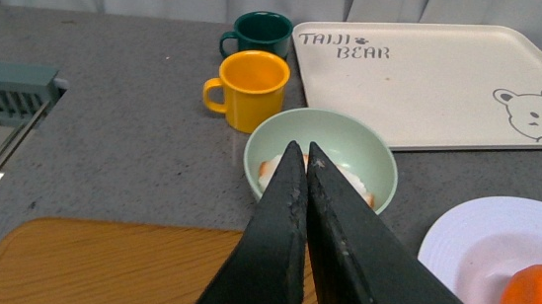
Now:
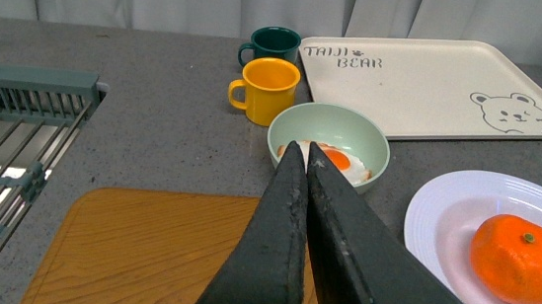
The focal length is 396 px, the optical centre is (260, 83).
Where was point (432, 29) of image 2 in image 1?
[449, 12]
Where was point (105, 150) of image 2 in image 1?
[53, 165]
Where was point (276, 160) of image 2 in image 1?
[254, 187]
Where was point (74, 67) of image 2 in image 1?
[32, 60]
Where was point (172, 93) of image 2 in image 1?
[141, 91]
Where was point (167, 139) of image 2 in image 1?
[129, 150]
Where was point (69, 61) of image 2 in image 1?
[27, 52]
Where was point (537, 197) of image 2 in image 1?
out of view
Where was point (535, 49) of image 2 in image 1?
out of view
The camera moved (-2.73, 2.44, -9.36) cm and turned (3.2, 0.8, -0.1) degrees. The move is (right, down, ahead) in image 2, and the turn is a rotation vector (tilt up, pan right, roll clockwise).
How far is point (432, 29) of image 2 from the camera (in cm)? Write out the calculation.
In image 1: (449, 12)
Lens distortion: small
Corrected for the turn = (449, 12) rotated by (-3.2, -0.8, 0.1) degrees = (441, 35)
Disparity in x = 441 - 432 = 9 px, too small to triangulate
Depth by eye ≈ 71.8 cm
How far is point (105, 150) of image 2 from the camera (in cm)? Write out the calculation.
In image 1: (53, 165)
Lens distortion: small
Corrected for the turn = (53, 165) rotated by (-3.2, -0.8, 0.1) degrees = (43, 189)
Disparity in x = 43 - 105 = -62 px
Pixels from centre = 43 - 260 = -217 px
Depth = (focal length × move right - pixels from centre × move ahead) / disparity = (396 × (-2.73) - (-217) × (-9.36)) / (-62) = (-1081.08 - 2031.12) / (-62) = -3112.2 / (-62) = 50.2 cm
